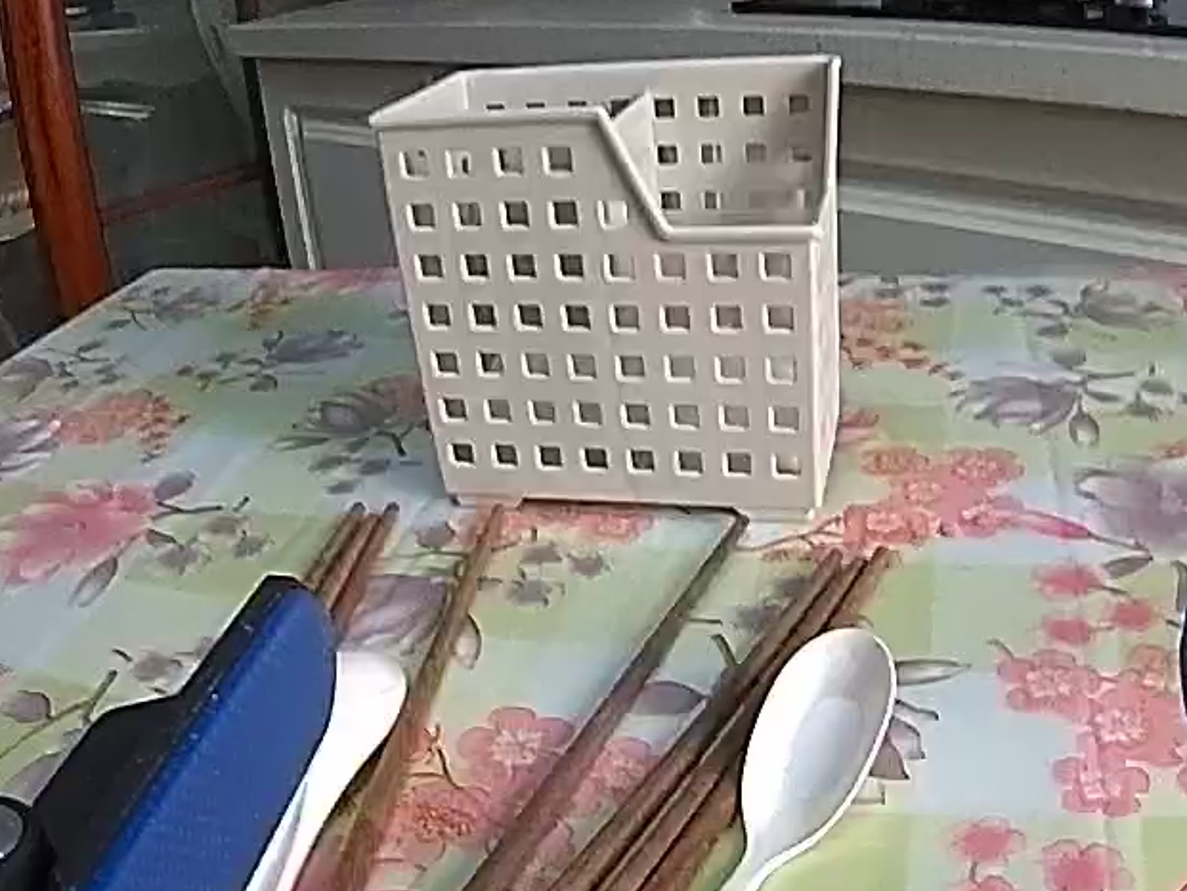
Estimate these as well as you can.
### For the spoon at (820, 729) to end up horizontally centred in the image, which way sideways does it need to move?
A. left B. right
A. left

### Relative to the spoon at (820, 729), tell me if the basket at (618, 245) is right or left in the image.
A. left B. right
A. left

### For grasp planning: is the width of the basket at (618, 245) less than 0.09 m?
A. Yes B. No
B. No

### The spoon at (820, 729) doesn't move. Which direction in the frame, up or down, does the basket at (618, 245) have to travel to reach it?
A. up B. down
B. down

